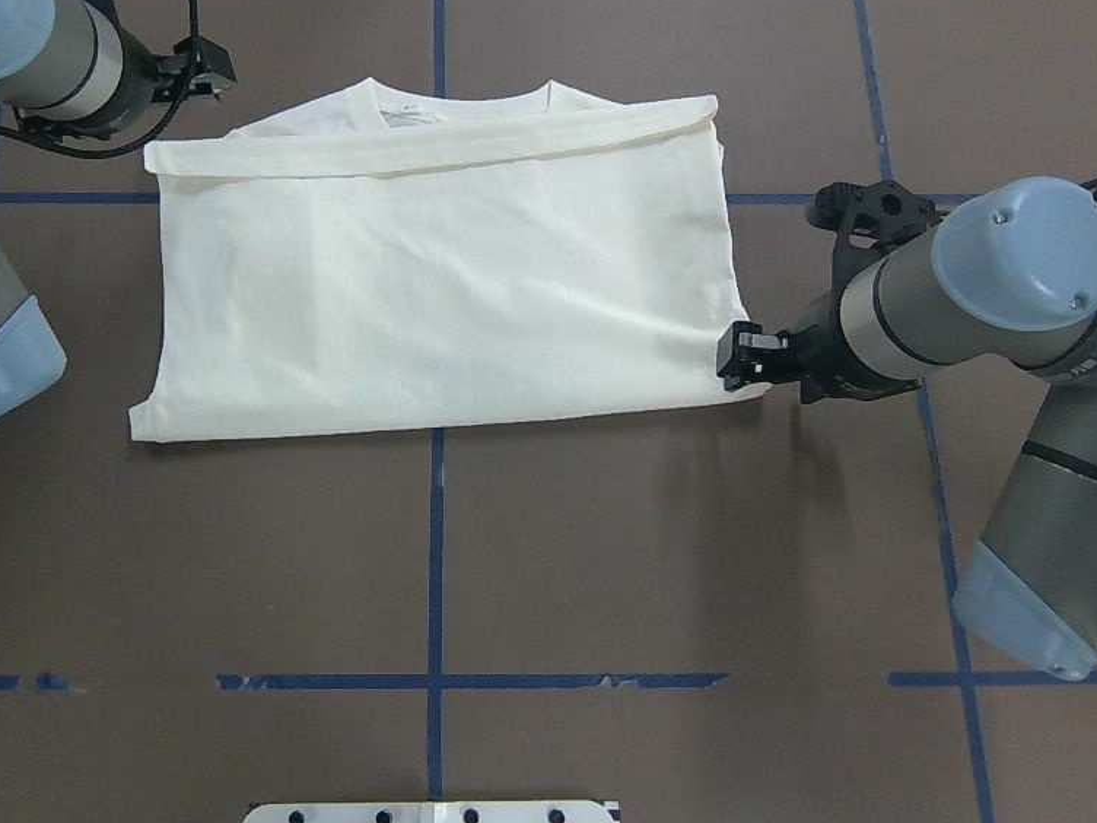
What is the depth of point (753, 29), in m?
0.971
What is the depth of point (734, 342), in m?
0.717
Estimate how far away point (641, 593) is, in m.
0.786
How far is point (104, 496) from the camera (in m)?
0.801
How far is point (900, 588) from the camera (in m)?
0.786
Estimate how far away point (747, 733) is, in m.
0.745
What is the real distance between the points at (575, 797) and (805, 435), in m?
0.331
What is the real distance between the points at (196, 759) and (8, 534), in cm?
22.7
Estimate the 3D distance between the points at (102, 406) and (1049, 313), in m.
0.671
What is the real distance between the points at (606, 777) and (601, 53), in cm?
61.9
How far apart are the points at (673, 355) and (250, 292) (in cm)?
35.1
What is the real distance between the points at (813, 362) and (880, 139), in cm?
35.2
